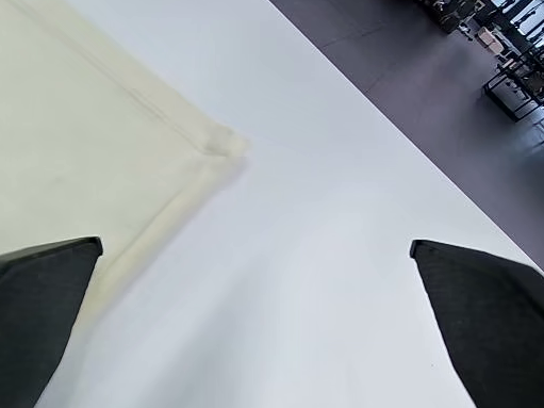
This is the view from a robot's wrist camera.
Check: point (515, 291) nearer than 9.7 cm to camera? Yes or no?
Yes
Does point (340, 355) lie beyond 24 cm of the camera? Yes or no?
No
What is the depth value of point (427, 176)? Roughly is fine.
About 27 cm
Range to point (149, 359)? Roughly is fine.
About 10 cm
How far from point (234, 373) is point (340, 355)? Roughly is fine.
About 5 cm
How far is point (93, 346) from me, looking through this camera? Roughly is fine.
About 9 cm
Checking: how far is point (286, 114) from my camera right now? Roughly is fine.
About 22 cm
